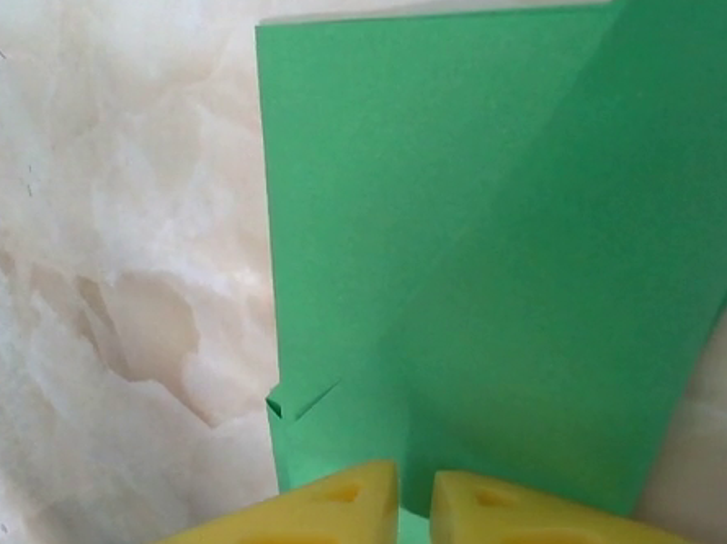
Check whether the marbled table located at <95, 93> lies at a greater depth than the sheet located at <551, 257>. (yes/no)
Yes.

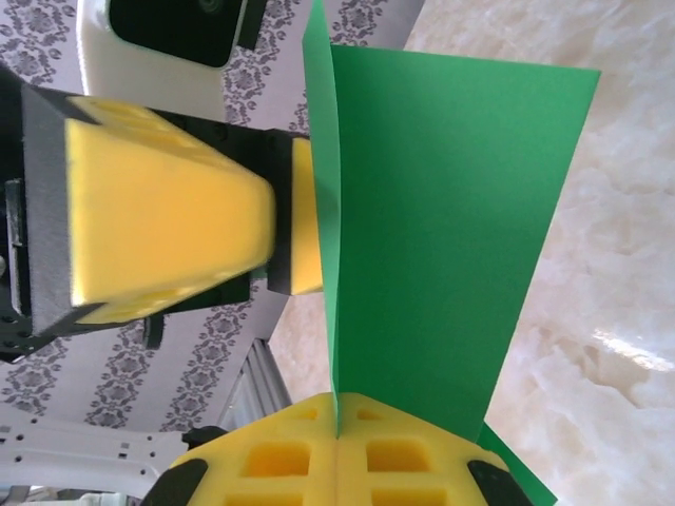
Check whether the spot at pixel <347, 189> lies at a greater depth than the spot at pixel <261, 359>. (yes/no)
No.

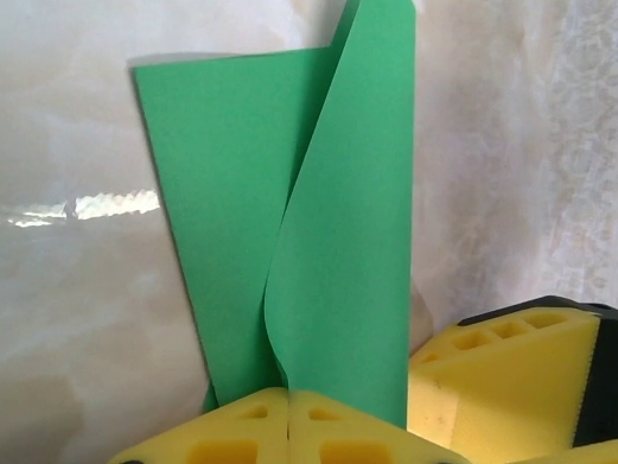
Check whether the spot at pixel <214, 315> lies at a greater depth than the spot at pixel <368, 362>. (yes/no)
No.

